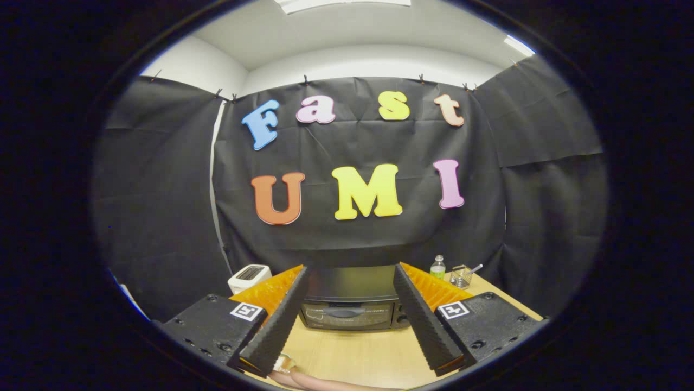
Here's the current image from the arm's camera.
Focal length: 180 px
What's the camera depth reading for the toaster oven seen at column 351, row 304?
About 0.373 metres.
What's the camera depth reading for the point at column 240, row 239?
About 0.890 metres.
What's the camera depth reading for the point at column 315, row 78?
About 1.008 metres.
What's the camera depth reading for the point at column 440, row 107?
About 0.923 metres.
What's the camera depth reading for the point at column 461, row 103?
About 0.901 metres.
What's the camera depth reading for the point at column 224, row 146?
About 0.955 metres.
